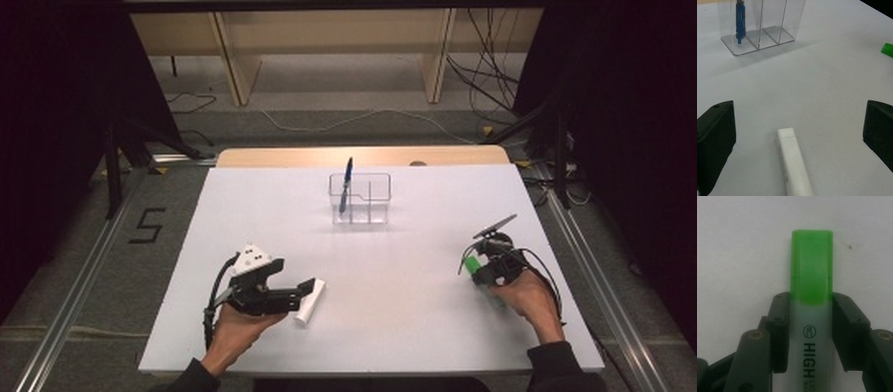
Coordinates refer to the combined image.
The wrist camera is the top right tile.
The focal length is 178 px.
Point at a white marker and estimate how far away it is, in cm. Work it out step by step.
Position in the image: (793, 162)
Opposite edges: (782, 166), (803, 160)
Apparent size = √((803 − 782)² + (166 − 160)²) = 22 px
Real size ≈ 2.0 cm
Distance = focal length × real size ÷ apparent size = 178 × 2.0 ÷ 22 = 16.2 cm
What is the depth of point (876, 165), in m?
0.206
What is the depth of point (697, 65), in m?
0.256
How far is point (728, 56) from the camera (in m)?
0.280
